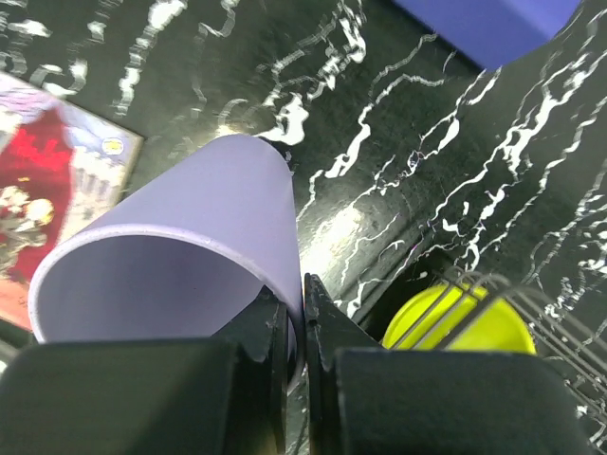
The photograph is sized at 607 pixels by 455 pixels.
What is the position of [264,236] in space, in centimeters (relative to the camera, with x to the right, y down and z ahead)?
(-1.3, 0.2, 12.0)

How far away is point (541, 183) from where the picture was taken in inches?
12.24

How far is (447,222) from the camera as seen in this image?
31.8 cm

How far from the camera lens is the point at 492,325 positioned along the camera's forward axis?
0.265 meters

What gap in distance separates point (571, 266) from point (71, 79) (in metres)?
0.451

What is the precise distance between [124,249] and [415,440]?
0.147 metres

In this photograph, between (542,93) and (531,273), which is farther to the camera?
(531,273)

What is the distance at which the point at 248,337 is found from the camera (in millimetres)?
80

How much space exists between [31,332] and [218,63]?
0.960 ft

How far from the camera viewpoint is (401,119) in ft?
0.976

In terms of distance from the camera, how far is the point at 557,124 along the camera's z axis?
0.300 meters

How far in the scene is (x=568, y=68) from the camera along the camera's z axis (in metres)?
0.290

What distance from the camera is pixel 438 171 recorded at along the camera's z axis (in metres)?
0.307

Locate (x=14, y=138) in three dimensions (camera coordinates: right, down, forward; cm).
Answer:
(-23.0, -7.3, 28.9)

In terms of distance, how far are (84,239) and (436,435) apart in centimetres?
10.2

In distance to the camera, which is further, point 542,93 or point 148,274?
point 542,93

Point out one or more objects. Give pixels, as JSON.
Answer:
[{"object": "lavender cup", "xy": [191, 238]}]
